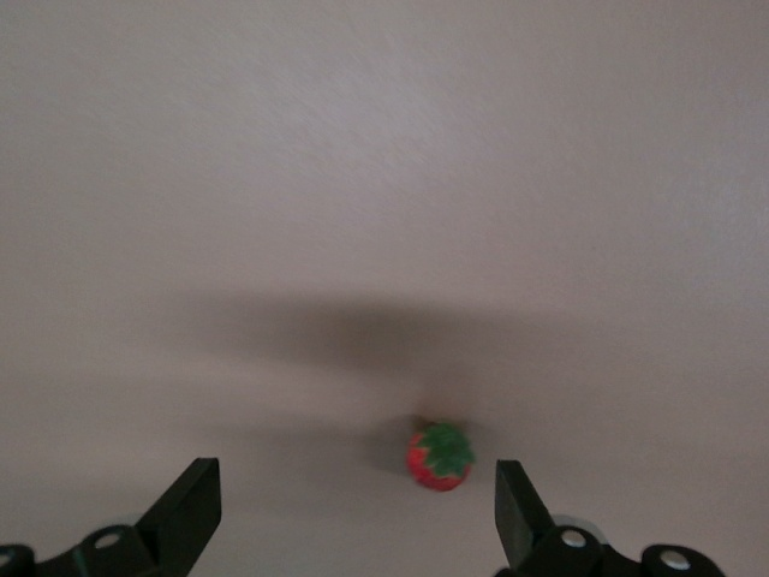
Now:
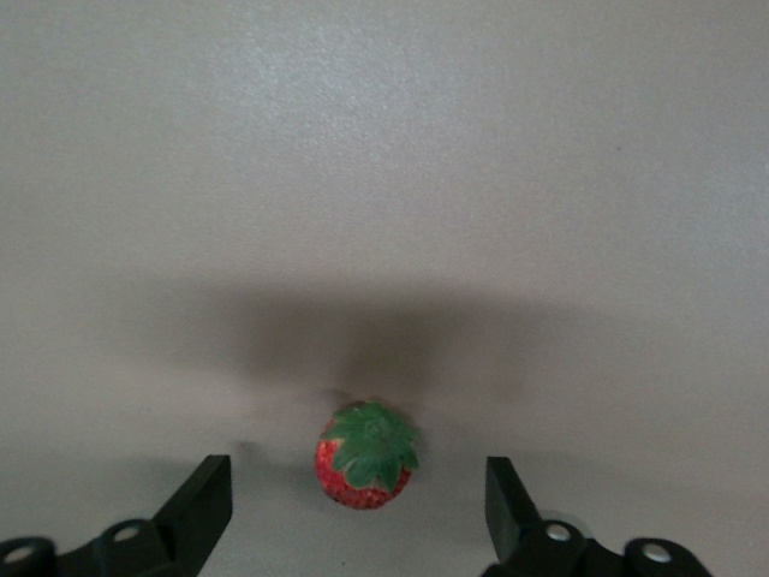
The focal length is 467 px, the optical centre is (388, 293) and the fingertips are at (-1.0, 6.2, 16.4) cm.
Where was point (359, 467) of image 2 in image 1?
[441, 465]
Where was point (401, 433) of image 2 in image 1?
[462, 440]
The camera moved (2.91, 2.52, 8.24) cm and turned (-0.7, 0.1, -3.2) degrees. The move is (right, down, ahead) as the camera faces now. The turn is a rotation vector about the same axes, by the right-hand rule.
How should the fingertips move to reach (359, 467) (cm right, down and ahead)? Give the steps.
In image 1: (441, 465)
Lens distortion: small
Corrected for the turn = (441, 465) rotated by (0.7, -0.1, 3.2) degrees = (430, 461)
Disparity in x = 430 - 359 = 71 px
Pixels from centre = 430 - 388 = 42 px
Depth = (focal length × move right - pixels from centre × move ahead) / disparity = (467 × 2.91 - 42 × 8.24) / 71 = (1358.97 - 346.08) / 71 = 1012.89 / 71 = 14.3 cm
Right of the camera = (x - centre x) × depth / focal length = (359 - 388) × 14.3 / 467 = -0.9 cm
Down from the camera = (y - centre y) × depth / focal length = (467 - 293) × 14.3 / 467 = 5.3 cm
From the fingertips = (right, down, depth) - fingertips = (-0.9, 5.3, 14.3) - (-1.0, 6.2, 16.4) = (0.1, -0.9, -2.1) cm
Would the fingertips close on that exact spot? maybe
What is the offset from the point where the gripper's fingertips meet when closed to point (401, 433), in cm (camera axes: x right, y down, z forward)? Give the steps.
In image 1: (462, 440)
Lens distortion: small
Corrected for the turn = (462, 440) rotated by (0.7, -0.1, 3.2) degrees = (453, 438)
Disparity in x = 453 - 401 = 52 px
Pixels from centre = 453 - 388 = 65 px
Depth = (focal length × move right - pixels from centre × move ahead) / disparity = (467 × 2.91 - 65 × 8.24) / 52 = (1358.97 - 535.6) / 52 = 823.37 / 52 = 15.8 cm
Right of the camera = (x - centre x) × depth / focal length = (401 - 388) × 15.8 / 467 = 0.4 cm
Down from the camera = (y - centre y) × depth / focal length = (433 - 293) × 15.8 / 467 = 4.7 cm
From the fingertips = (right, down, depth) - fingertips = (0.4, 4.7, 15.8) - (-1.0, 6.2, 16.4) = (1.4, -1.5, -0.6) cm
Would the fingertips close on that exact spot? maybe
